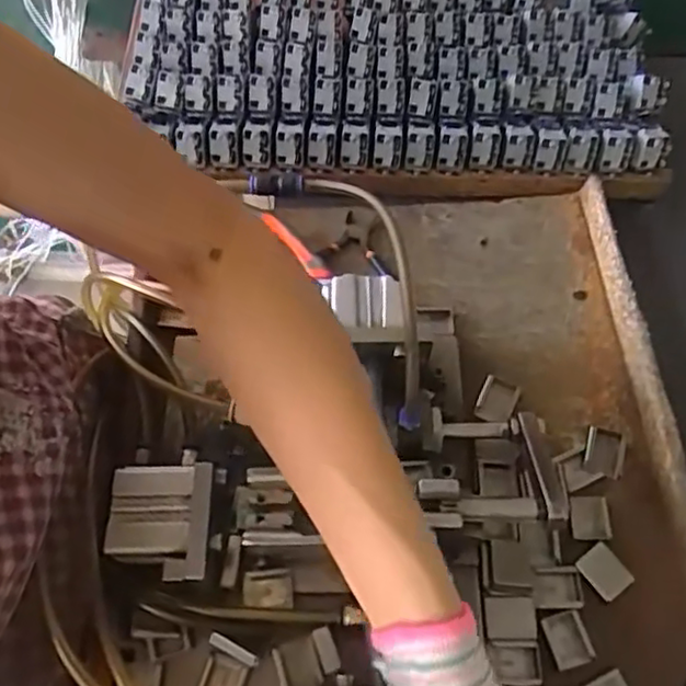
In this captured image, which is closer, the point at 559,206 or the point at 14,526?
the point at 14,526

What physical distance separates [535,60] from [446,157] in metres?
0.146

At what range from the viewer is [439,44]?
66.3 centimetres

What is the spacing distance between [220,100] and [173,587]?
0.411m

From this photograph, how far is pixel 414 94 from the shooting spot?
0.625 m

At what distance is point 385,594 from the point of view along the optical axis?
29.8 cm

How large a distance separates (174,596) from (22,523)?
4.67 inches

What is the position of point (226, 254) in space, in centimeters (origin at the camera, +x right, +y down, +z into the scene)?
(-5.3, -4.0, 31.6)

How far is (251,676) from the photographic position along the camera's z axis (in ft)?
1.407

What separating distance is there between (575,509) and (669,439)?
0.084 metres

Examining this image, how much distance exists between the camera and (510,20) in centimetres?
68.2

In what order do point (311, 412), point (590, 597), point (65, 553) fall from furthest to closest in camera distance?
point (590, 597) > point (65, 553) > point (311, 412)

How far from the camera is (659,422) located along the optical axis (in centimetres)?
50.4

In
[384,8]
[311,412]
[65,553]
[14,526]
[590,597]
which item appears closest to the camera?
[311,412]

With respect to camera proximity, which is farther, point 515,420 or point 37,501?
point 515,420

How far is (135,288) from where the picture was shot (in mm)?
519

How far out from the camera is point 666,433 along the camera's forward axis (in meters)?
0.502

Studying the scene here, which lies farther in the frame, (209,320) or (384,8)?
(384,8)

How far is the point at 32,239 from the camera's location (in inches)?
54.50

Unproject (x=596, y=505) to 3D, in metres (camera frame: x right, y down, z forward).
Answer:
(0.182, 0.117, 0.500)

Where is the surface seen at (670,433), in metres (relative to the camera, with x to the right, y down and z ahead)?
(0.236, 0.065, 0.502)

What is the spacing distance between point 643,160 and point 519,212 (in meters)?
0.114

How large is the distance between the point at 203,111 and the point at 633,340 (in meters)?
0.409
